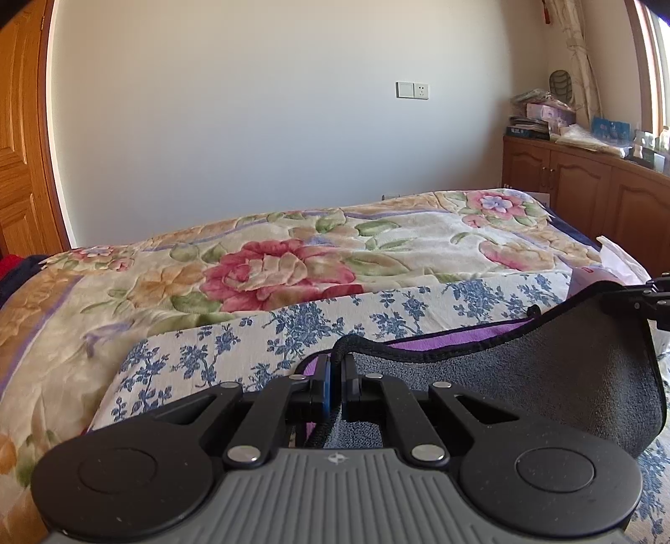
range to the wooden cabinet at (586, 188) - 1004mm
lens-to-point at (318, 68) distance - 1208mm
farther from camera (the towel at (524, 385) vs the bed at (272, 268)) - the bed
